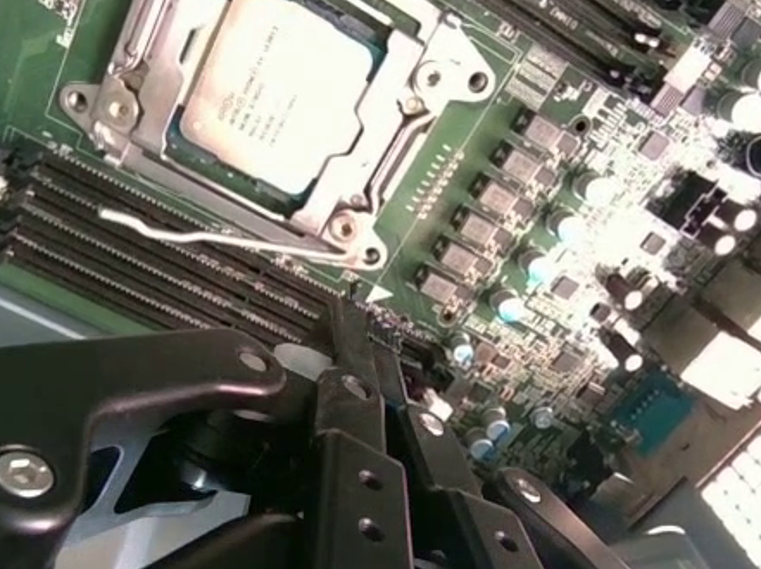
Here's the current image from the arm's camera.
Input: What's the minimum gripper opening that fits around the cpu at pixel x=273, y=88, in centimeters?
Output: 4 cm
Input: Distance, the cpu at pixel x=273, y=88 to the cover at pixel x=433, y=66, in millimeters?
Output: 42 mm
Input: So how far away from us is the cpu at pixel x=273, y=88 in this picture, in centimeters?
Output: 18 cm
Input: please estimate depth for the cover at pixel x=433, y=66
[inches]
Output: 7 in
